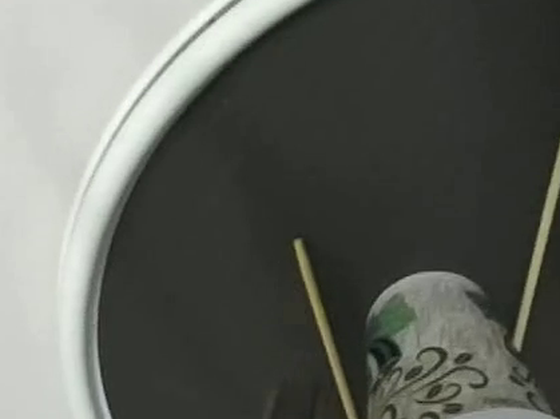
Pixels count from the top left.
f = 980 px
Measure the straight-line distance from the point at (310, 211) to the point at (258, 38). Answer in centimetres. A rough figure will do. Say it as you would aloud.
Eight centimetres.
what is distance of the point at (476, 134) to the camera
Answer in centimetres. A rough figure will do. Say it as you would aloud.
Forty centimetres.
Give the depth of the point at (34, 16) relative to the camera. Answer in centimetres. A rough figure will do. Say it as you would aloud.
Forty centimetres.
